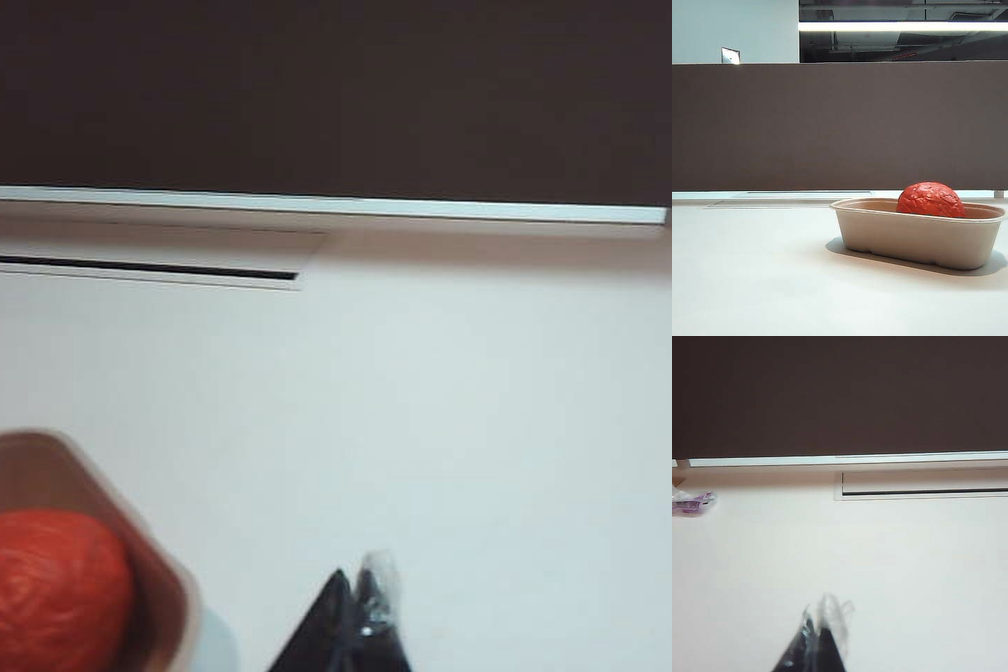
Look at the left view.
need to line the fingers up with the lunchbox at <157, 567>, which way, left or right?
left
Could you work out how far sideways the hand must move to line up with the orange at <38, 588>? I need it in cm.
left: 11.9 cm
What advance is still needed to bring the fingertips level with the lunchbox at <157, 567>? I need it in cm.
9.7 cm
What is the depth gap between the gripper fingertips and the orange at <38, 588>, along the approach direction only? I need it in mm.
73 mm
